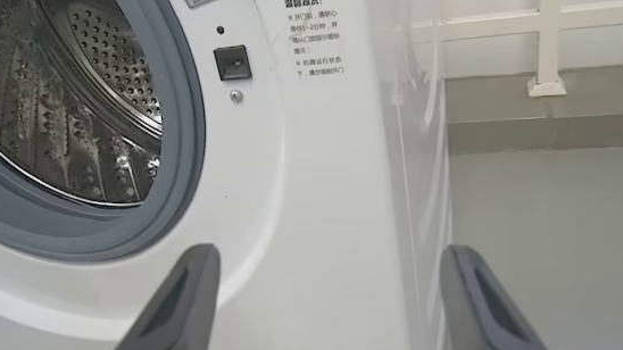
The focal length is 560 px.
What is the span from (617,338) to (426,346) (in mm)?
327

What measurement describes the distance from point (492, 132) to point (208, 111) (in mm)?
806

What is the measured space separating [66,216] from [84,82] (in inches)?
10.70

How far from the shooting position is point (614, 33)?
3.715 feet

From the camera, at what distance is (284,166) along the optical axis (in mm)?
353

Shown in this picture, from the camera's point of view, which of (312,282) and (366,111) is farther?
(312,282)

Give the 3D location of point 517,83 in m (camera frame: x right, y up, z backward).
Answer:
(0.425, 0.188, -1.142)

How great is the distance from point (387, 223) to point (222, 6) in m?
0.166

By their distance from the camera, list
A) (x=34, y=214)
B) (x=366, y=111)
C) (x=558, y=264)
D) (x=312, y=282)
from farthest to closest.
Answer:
(x=558, y=264), (x=34, y=214), (x=312, y=282), (x=366, y=111)

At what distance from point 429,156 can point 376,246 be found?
16.4 cm

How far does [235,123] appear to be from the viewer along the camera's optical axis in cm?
36.5

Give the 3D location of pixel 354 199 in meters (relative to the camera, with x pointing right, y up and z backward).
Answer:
(0.027, -0.016, -0.350)

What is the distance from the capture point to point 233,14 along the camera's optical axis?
12.76 inches

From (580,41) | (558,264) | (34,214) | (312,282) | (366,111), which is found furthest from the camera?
(580,41)

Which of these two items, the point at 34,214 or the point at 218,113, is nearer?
the point at 218,113

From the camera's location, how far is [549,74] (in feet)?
3.427

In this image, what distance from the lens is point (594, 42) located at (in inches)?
45.27

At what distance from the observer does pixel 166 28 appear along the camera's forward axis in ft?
1.113

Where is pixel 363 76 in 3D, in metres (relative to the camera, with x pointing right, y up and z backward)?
(0.029, 0.054, -0.307)

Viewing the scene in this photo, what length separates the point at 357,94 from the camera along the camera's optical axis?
0.312 metres

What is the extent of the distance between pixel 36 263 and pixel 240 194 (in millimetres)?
231

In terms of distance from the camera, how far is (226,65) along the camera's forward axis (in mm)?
344
